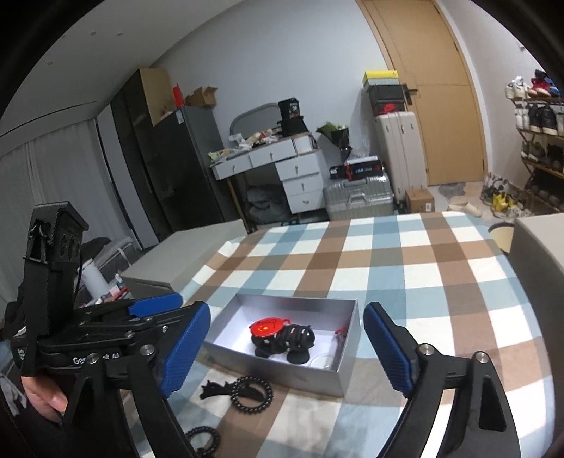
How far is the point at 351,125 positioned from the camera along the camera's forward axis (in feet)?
5.766

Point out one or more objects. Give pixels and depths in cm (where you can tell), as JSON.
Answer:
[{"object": "open grey box", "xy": [282, 373], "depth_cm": 19.8}, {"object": "red round badge", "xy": [268, 326], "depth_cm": 25.3}, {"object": "black beaded bracelet", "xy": [250, 409]}, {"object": "black hair clip", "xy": [214, 388], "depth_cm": 22.6}]

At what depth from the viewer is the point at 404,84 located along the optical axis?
1.376m

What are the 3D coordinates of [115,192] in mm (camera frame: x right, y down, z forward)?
(-2504, -750, 2350)

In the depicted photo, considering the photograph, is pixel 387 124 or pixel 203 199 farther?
pixel 203 199

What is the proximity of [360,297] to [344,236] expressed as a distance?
0.218 metres

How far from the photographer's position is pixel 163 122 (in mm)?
1684

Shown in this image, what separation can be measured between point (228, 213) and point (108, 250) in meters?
1.252

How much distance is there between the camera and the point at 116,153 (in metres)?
2.095

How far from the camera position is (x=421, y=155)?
1.281m

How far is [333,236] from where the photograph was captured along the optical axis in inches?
20.71

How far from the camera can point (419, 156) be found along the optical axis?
1.289 meters

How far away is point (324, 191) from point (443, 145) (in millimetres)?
1386

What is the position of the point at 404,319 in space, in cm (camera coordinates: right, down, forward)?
(15.8, 10.2, 25.1)

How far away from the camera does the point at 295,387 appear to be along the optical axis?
20.9 cm

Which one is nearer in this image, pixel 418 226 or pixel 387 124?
pixel 418 226

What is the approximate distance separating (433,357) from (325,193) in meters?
1.484

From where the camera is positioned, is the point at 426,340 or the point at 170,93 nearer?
the point at 426,340
